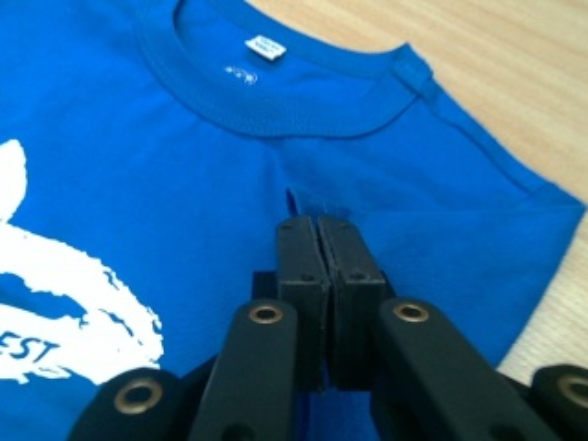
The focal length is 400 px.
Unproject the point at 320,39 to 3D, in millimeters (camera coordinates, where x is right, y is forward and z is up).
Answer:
(12, 183, 83)

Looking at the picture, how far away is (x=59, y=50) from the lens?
16.8 cm

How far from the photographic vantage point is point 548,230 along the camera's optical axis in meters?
0.144

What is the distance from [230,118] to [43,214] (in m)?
0.077

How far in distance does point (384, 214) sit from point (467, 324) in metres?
0.040

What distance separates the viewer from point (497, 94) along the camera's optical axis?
0.586 ft

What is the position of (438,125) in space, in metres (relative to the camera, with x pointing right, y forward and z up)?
(0.058, 0.164, 0.038)

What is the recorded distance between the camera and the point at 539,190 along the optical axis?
153mm

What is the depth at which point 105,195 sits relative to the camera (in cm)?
14.1

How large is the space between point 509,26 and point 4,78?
232mm

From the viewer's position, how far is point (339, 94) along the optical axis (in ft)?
0.557

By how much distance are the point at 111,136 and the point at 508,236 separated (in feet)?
0.492

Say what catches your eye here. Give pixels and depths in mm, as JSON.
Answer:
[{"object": "T-shirt", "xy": [116, 138], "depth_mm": 151}]

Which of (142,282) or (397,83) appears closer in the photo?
(142,282)

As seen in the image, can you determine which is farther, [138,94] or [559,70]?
[559,70]

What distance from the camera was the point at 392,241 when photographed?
125 millimetres

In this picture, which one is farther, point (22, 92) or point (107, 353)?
point (22, 92)

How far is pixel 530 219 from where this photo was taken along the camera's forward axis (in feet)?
0.474
